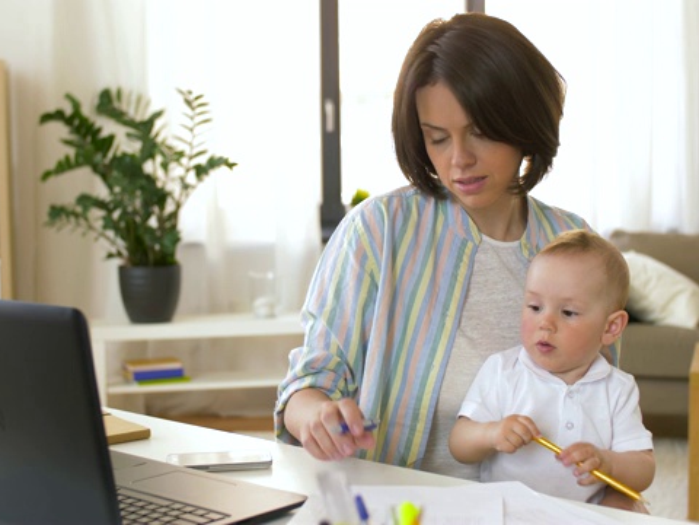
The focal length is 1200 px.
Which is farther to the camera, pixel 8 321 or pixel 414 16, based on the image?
pixel 414 16

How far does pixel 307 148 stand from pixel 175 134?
22.7 inches

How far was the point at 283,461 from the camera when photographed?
1.59m

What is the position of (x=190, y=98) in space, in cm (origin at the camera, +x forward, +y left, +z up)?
(513, 68, 70)

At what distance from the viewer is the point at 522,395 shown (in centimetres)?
175

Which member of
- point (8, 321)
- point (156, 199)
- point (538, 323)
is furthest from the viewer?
point (156, 199)

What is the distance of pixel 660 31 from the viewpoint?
17.5 feet

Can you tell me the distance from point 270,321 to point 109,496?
3660 millimetres

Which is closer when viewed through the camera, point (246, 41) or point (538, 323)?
point (538, 323)

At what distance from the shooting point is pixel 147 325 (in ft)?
15.4

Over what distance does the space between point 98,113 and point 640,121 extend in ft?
7.69

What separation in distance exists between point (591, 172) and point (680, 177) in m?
0.40

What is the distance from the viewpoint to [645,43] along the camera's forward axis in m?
5.30

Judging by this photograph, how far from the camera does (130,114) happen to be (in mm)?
5065

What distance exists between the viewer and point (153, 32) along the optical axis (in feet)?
16.6

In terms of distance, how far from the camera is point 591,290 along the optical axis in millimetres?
1783

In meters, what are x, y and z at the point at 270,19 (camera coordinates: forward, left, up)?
(5.14, 0.34, 1.04)

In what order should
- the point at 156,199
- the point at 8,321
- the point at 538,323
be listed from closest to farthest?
the point at 8,321 < the point at 538,323 < the point at 156,199

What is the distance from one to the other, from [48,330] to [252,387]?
404 centimetres

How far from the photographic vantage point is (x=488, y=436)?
1.65 m

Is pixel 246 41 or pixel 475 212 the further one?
pixel 246 41

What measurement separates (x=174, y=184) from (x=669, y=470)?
7.55 ft

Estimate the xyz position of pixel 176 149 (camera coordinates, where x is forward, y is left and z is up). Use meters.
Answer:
(5.01, 0.72, 0.47)
